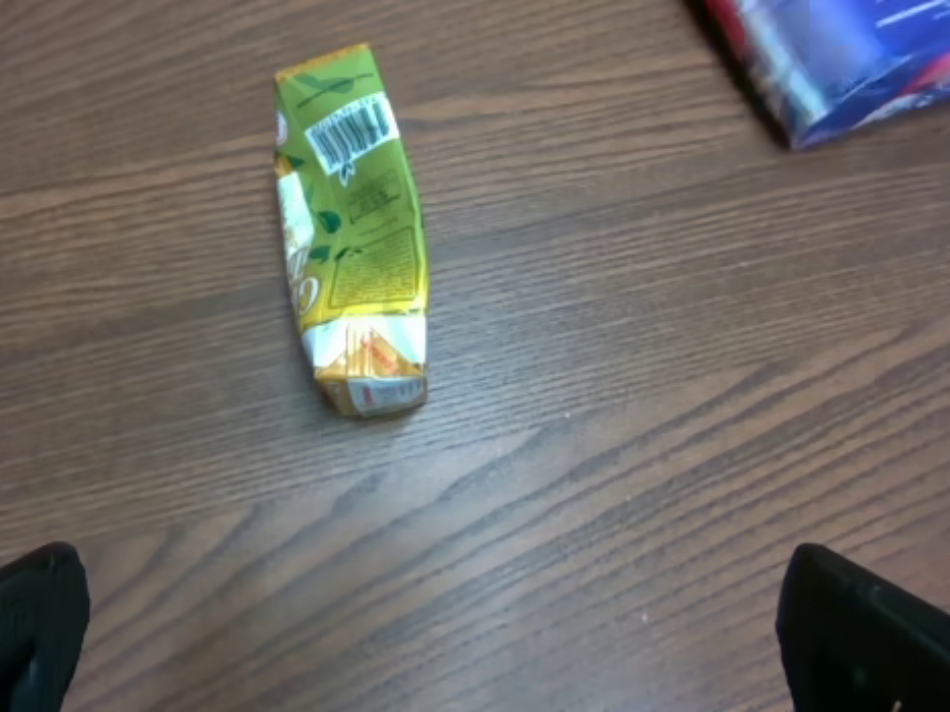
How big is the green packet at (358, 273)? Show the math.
Physical size ≈ 13.5 cm
Opposite edges: (329, 55), (377, 414)
Size in the image = sqrt((377 - 329)^2 + (414 - 55)^2) = 362 px
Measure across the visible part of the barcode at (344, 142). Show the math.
Physical size ≈ 3.2 cm
Opposite edges: (317, 160), (392, 114)
Size in the image = sqrt((392 - 317)^2 + (160 - 114)^2) = 88 px
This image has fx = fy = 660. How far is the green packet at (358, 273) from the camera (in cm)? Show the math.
Depth = focal length * physical size / size in the image = 660 * 13.5 / 362 = 24.6 cm
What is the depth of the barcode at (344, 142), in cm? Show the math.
Depth = focal length * physical size / size in the image = 660 * 3.2 / 88 = 24.0 cm
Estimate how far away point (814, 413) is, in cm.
28.2
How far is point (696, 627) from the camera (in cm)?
25.5
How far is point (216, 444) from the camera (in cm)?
26.6
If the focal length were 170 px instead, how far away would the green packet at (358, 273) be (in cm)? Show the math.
Depth = focal length * physical size / size in the image = 170 * 13.5 / 362 = 6.3 cm
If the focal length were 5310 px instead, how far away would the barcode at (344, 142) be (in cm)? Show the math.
Depth = focal length * physical size / size in the image = 5310 * 3.2 / 88 = 193.1 cm
